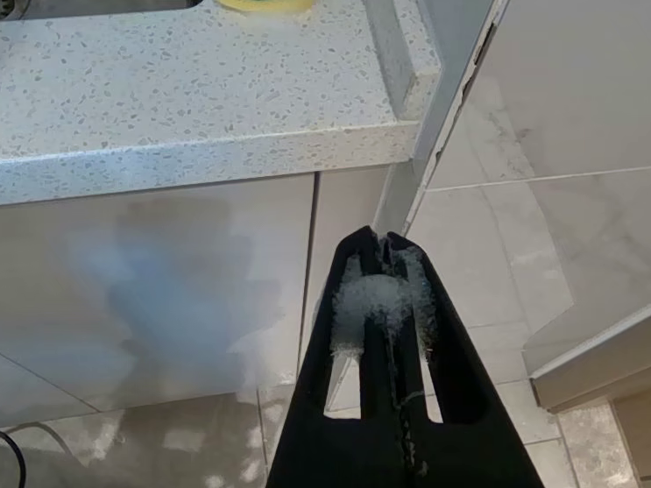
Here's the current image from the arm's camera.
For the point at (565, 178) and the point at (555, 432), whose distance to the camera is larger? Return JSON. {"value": "point at (555, 432)"}
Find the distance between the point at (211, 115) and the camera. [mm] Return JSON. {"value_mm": 299}
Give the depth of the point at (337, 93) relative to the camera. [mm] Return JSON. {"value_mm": 309}
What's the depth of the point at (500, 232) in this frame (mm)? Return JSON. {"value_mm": 414}
